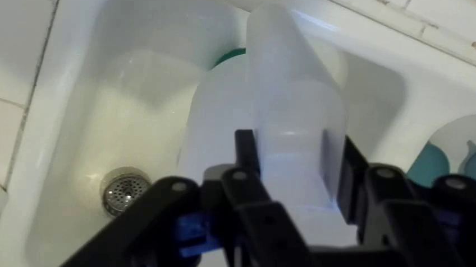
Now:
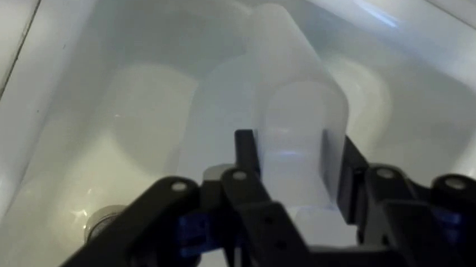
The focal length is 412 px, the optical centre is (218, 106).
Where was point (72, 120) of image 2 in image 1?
[78, 107]
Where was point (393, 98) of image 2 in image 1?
[349, 65]
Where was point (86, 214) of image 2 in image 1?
[99, 175]
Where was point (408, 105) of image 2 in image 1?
[359, 73]
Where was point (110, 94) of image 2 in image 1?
[108, 81]
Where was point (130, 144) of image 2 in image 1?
[130, 119]
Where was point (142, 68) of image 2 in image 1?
[132, 56]
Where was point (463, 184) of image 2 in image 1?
on the gripper
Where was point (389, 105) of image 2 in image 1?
[346, 70]
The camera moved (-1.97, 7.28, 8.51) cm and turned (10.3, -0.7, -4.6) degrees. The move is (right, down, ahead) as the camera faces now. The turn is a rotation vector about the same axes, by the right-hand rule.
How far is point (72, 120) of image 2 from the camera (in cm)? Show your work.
In image 1: (78, 107)
Lens distortion: small
With the camera's turn undone = (78, 107) rotated by (-10.3, 0.7, 4.6) degrees = (79, 170)
Disparity in y = 170 − 120 = 50 px
Pixels from centre = 170 − 106 = 64 px
Depth = (focal length × move down − pixels from centre × move ahead) ÷ disparity = (412 × 7.28 − 64 × 8.51) ÷ 50 = (2999.36 − 544.64) ÷ 50 = 2454.72 ÷ 50 = 49.1 cm
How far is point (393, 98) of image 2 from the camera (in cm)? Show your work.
In image 1: (349, 65)
Lens distortion: small
With the camera's turn undone = (349, 65) rotated by (-10.3, 0.7, 4.6) degrees = (355, 150)
Disparity in y = 150 − 98 = 52 px
Pixels from centre = 150 − 106 = 44 px
Depth = (focal length × move down − pixels from centre × move ahead) ÷ disparity = (412 × 7.28 − 44 × 8.51) ÷ 52 = (2999.36 − 374.44) ÷ 52 = 2624.92 ÷ 52 = 50.5 cm
